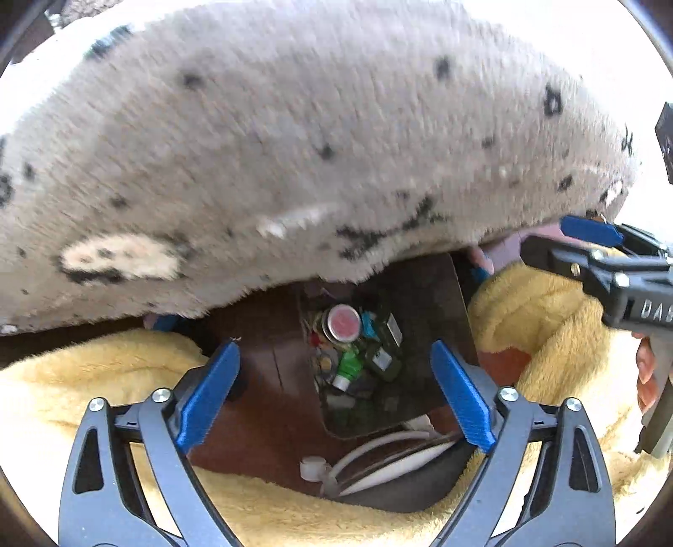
> Quick check: is the pink lid less than 99 millimetres wide?
Yes.
> camera frame: the location of the small green bottle seen at (349, 366) relative to the white label seen at (382, 362), as left/right, up/down, forward/back distances? A rough figure will do.
59 millimetres to the left, 7 millimetres down, 1 millimetre back.
